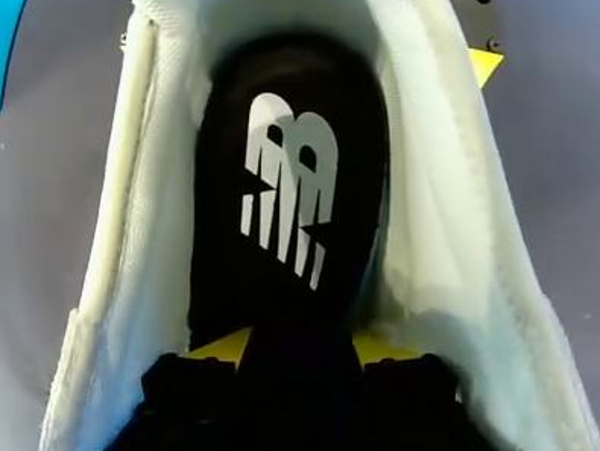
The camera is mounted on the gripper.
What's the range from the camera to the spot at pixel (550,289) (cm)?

12.3 cm

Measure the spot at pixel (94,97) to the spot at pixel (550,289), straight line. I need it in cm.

25.8 cm

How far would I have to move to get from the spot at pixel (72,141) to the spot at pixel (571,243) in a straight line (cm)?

27.2 cm

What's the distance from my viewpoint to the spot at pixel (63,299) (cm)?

14.2 cm

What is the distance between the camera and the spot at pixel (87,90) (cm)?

13.9 cm

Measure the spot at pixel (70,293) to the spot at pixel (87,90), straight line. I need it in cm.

11.3 cm

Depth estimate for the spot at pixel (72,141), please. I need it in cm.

14.0 cm

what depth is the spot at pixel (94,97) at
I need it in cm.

13.9 cm

